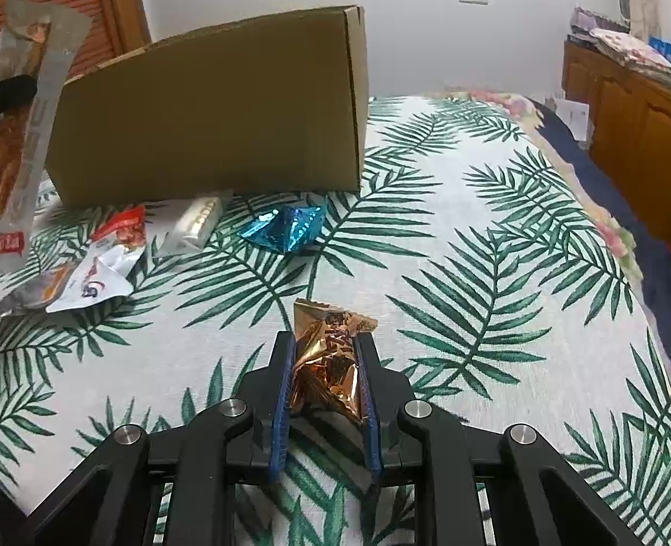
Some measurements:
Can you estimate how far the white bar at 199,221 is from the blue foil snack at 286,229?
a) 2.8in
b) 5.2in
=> a)
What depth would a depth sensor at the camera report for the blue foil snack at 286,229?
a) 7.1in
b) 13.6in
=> a)
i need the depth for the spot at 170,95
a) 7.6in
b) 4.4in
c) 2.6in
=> a)
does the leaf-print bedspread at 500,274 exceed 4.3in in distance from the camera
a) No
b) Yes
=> b)
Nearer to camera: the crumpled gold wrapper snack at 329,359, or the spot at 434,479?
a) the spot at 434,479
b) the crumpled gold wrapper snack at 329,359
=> a)
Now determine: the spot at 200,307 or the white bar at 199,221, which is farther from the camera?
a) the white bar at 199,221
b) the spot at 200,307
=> a)
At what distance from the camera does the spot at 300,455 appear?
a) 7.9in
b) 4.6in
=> b)
